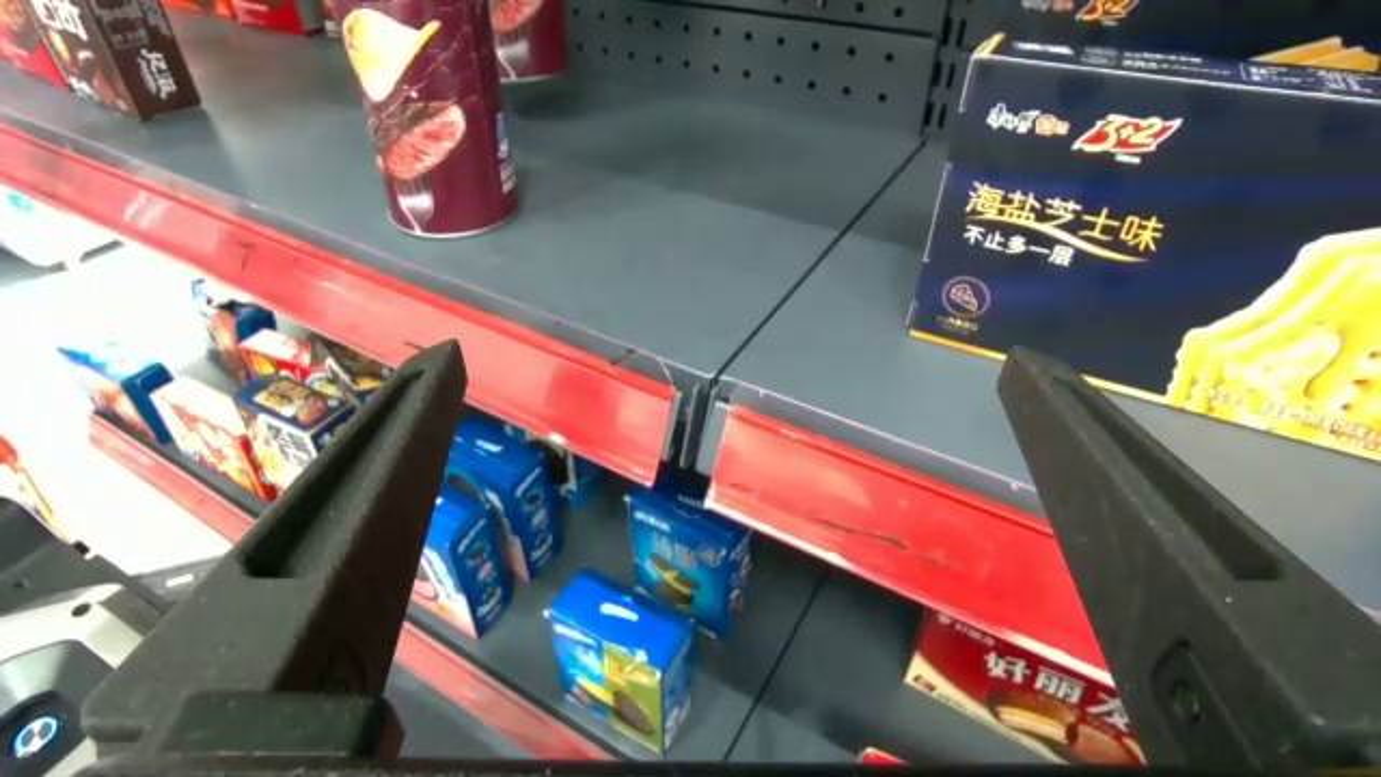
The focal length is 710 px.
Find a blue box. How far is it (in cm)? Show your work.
Position in the image: (620, 637)
Edge pixels: (548, 620), (689, 694)
Apparent size = √((689 − 548)² + (694 − 620)²) = 159 px
True size ≈ 12.5 cm
Depth = focal length × true size / apparent size = 710 × 12.5 / 159 = 55.8 cm
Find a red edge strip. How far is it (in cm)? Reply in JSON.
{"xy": [447, 672], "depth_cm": 65.2}
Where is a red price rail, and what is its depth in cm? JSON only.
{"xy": [859, 456], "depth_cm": 25.2}
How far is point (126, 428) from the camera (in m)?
0.83
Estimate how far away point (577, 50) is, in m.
0.57
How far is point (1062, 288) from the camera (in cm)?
26.2
